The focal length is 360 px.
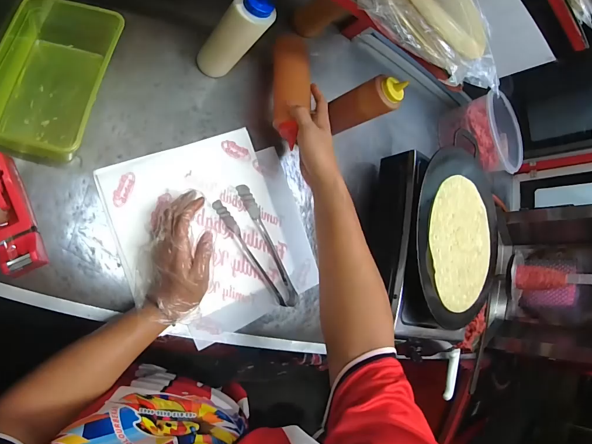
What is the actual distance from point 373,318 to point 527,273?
681 mm

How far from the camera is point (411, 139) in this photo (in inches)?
33.27

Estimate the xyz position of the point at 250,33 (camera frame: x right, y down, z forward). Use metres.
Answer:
(-0.048, -0.254, 0.434)

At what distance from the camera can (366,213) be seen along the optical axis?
72.0 centimetres

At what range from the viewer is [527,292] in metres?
0.919

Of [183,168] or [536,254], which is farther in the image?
[536,254]

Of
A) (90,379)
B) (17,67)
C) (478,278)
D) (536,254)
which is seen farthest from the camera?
(536,254)

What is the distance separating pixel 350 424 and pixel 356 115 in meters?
0.462

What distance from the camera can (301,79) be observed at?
54.9cm

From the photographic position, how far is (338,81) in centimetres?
70.6

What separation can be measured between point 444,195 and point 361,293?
301mm

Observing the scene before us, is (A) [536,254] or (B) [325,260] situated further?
(A) [536,254]

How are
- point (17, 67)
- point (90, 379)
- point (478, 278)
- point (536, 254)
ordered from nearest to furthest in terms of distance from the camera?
1. point (90, 379)
2. point (17, 67)
3. point (478, 278)
4. point (536, 254)

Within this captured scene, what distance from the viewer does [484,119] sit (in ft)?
2.804

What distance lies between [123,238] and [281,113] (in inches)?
11.69

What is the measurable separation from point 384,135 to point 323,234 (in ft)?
1.293

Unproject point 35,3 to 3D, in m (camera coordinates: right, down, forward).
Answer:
(-0.322, -0.305, 0.319)

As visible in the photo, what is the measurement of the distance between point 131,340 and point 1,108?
1.212 feet

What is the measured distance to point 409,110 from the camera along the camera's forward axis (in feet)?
2.833

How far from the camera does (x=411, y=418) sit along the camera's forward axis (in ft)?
1.034

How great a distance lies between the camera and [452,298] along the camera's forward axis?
2.059 feet

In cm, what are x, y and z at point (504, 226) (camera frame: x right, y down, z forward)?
(68.2, 0.8, 101.7)
